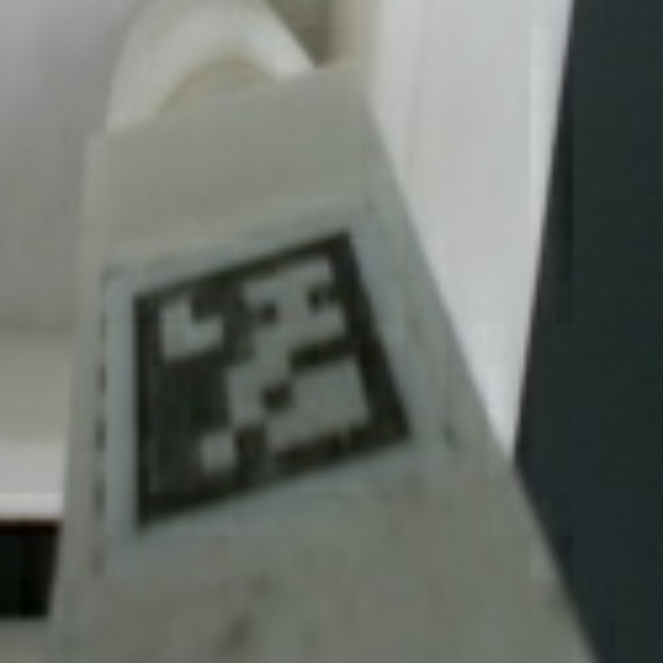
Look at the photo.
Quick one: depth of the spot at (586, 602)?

~0.178 m

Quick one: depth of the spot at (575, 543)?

~0.174 m

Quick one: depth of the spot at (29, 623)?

~0.131 m

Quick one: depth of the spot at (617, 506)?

~0.175 m

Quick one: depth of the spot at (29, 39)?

~0.124 m

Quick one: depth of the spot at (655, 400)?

~0.172 m

